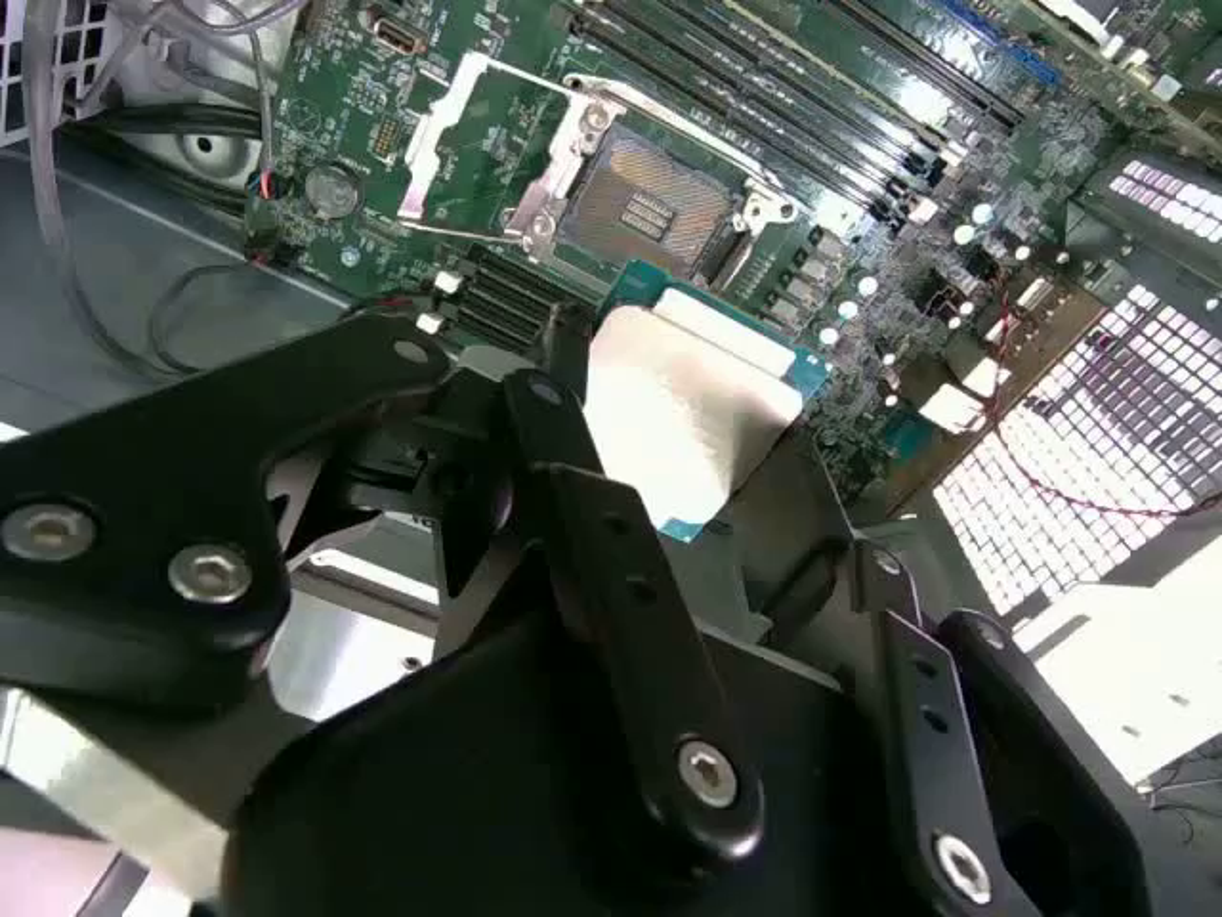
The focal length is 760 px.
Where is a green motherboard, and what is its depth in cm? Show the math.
Position in the image: (837, 163)
Edge pixels: (275, 248), (1056, 248)
Size in the image = 1056 - 275 = 781 px
Physical size ~ 31.9 cm
Depth = focal length * physical size / size in the image = 760 * 31.9 / 781 = 31.0 cm
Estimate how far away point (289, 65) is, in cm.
27.3
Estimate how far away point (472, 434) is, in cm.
10.9
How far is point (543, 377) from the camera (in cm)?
11.9
